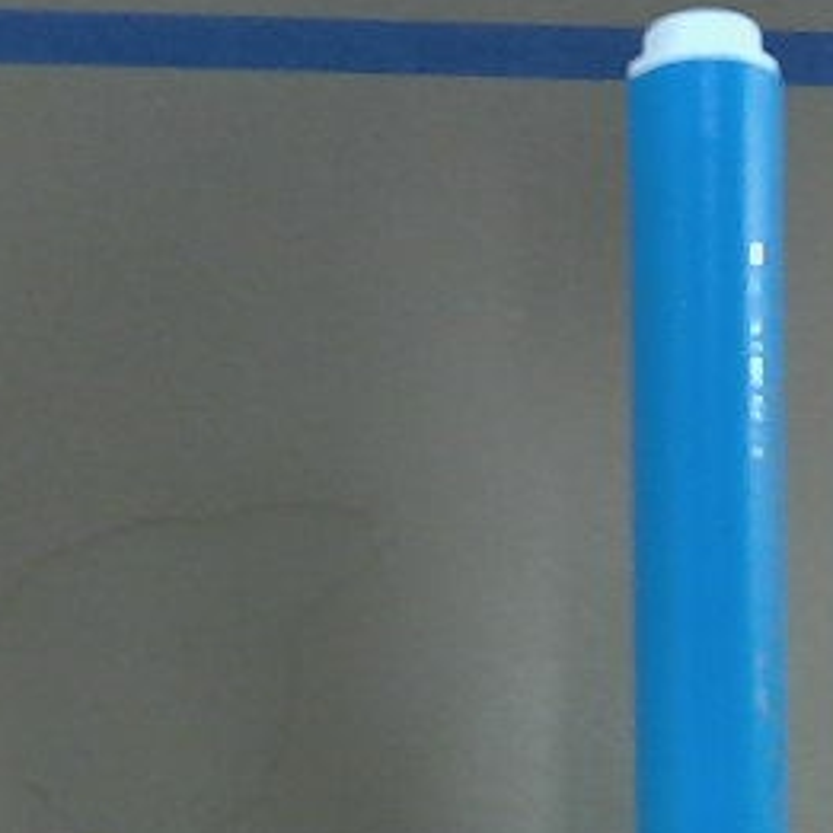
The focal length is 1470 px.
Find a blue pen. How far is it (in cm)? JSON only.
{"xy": [700, 84], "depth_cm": 13.1}
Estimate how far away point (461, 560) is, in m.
0.30
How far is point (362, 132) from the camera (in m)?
0.28
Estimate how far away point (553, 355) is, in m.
0.29
